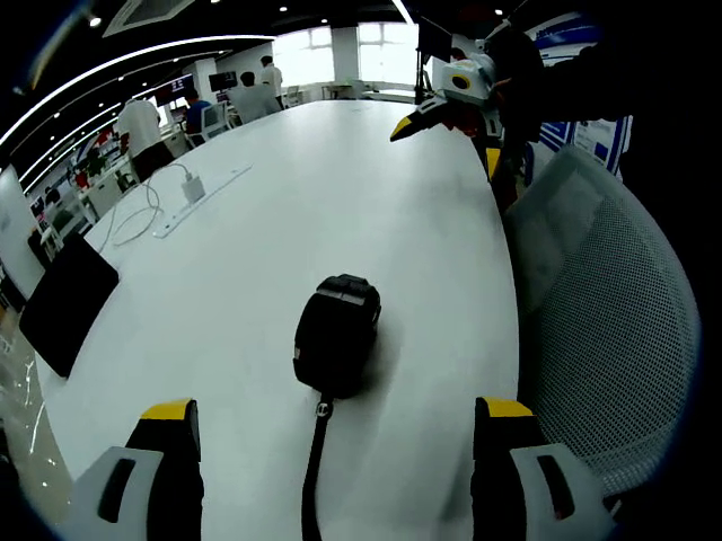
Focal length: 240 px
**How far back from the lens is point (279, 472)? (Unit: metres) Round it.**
0.15 m, roughly.

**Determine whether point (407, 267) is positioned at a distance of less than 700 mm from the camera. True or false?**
true

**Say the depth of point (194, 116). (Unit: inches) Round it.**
Estimated at 82 in.

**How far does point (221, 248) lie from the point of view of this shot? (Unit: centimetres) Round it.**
The camera is 32 cm from point (221, 248).

